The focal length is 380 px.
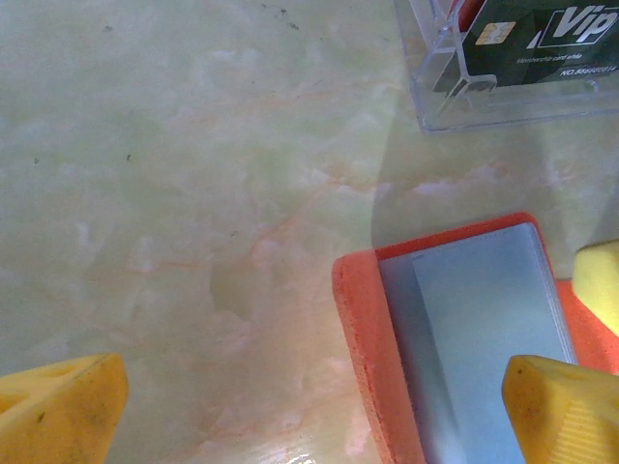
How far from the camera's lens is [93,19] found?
13.3cm

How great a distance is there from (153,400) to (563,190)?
17.4 cm

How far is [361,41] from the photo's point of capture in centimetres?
14.9

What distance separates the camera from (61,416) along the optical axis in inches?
2.78

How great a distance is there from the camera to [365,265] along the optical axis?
0.128 m

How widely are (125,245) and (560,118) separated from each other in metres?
0.179

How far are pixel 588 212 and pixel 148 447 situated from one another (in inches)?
7.35

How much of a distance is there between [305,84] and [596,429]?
12.9cm

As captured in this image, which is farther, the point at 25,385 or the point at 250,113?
the point at 250,113

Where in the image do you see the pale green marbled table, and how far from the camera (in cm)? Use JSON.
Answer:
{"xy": [193, 193], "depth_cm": 13.1}

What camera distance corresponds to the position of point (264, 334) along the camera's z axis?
0.128m

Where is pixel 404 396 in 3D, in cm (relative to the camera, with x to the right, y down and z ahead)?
(3.0, 5.3, 12.0)

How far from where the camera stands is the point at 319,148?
14.0cm

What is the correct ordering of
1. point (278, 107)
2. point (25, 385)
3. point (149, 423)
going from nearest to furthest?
point (25, 385) < point (149, 423) < point (278, 107)

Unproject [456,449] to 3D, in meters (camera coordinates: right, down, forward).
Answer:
(0.048, 0.072, 0.125)

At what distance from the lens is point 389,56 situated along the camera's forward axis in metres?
0.151

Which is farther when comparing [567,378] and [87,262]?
[87,262]

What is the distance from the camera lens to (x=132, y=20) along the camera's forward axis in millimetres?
135
